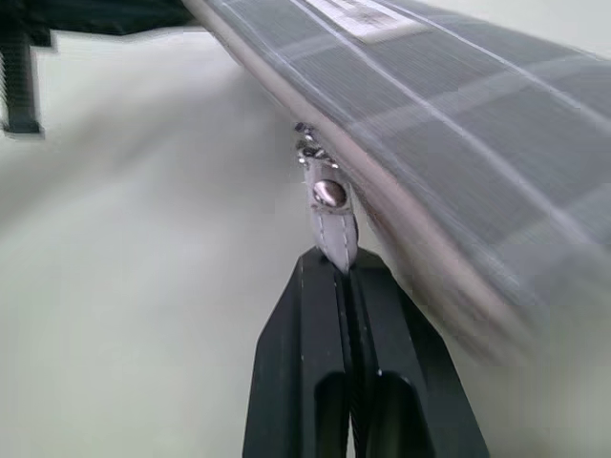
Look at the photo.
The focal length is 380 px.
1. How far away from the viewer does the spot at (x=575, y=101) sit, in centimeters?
Depth: 9.7 centimeters.
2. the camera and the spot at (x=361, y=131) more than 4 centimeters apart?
yep
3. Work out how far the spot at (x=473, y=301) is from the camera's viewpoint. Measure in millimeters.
About 67 millimeters.
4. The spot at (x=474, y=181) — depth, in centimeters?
The depth is 7.6 centimeters.
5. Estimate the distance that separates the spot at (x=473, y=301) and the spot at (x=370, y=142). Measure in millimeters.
roughly 38 millimeters
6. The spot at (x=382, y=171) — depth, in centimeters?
I'd estimate 7.6 centimeters.
